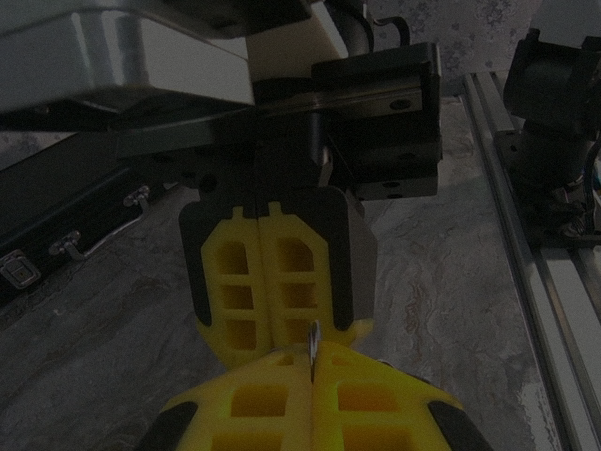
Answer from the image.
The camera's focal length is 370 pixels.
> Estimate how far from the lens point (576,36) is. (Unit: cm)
about 28 cm
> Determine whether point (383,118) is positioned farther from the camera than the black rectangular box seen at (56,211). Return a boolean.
false
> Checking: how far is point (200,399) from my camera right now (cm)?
about 7 cm
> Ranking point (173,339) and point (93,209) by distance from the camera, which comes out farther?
point (93,209)
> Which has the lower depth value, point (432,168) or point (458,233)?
point (432,168)
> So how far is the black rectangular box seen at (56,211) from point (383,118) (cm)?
about 41 cm
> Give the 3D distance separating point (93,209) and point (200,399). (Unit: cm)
about 43 cm
